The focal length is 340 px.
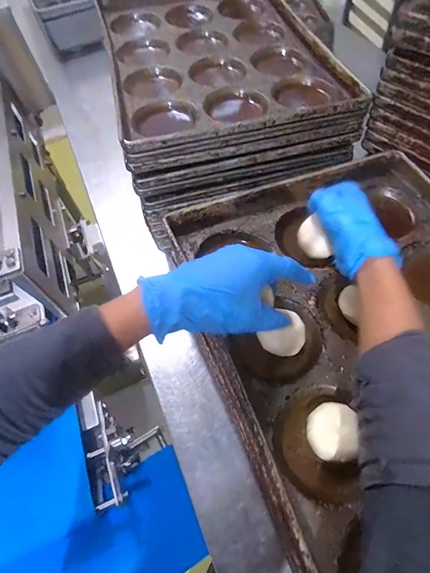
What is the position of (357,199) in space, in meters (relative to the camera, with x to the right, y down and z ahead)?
(0.157, -0.096, 0.368)

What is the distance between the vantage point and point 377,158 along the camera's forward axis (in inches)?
20.21

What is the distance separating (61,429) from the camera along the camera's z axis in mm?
691

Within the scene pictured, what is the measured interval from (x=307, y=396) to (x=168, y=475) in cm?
45.0

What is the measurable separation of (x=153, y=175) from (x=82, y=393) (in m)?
0.340

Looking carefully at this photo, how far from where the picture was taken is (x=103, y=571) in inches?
23.72

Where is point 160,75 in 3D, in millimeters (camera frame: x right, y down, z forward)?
(-95, -373, 605)

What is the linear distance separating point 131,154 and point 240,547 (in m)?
0.580

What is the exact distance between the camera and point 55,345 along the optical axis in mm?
250

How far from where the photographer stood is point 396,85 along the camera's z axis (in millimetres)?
467

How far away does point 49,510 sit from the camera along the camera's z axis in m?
0.651

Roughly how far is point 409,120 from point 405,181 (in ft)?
0.278

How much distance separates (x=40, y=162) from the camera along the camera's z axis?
3.661ft

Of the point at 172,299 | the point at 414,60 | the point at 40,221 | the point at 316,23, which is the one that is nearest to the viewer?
the point at 172,299

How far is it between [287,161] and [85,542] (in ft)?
2.528

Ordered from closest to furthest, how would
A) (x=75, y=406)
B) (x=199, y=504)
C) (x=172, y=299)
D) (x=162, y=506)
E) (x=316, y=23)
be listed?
(x=172, y=299) → (x=199, y=504) → (x=162, y=506) → (x=75, y=406) → (x=316, y=23)

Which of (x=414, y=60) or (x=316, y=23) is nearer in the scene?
(x=414, y=60)

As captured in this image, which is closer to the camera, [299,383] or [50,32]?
[299,383]

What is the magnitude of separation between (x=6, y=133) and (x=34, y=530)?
0.868 meters

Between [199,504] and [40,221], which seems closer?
[199,504]

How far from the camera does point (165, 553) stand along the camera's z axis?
1.965 ft

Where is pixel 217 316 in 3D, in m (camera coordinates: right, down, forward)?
(0.002, 0.025, 0.281)

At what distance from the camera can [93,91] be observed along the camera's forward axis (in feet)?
3.219
